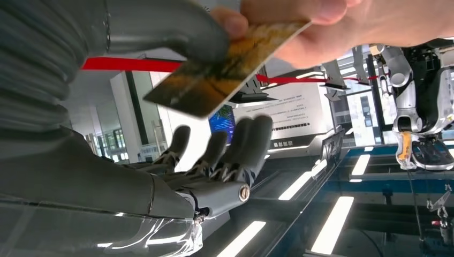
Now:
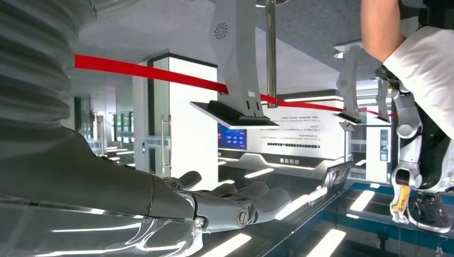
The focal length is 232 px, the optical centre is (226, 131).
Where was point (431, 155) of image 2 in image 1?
[425, 98]
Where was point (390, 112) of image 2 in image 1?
[368, 76]
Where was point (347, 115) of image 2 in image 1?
[333, 84]
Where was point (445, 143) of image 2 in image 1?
[436, 84]
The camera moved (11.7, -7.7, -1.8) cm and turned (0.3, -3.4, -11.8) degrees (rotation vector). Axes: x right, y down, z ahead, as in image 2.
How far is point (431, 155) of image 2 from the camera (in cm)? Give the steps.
Same point in image 1: (425, 98)
Lens distortion: small
With the camera's turn undone = (425, 98) rotated by (-0.3, 3.4, 11.8) degrees = (453, 143)
Disparity in x = 453 - 431 = 22 px
Pixels from centre = 453 - 226 = 227 px
Depth = (focal length * move right - pixels from centre * move ahead) / disparity = (232 * 11.7 - 227 * (-1.8)) / 22 = (2714.4 - (-408.6)) / 22 = 3123 / 22 = 142.0 cm
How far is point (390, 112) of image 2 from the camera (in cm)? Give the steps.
Same point in image 1: (368, 76)
Lens distortion: small
With the camera's turn undone = (368, 76) rotated by (-0.3, 3.4, 11.8) degrees = (396, 108)
Disparity in x = 396 - 390 = 6 px, too small to triangulate
Estimated depth: about 524.3 cm
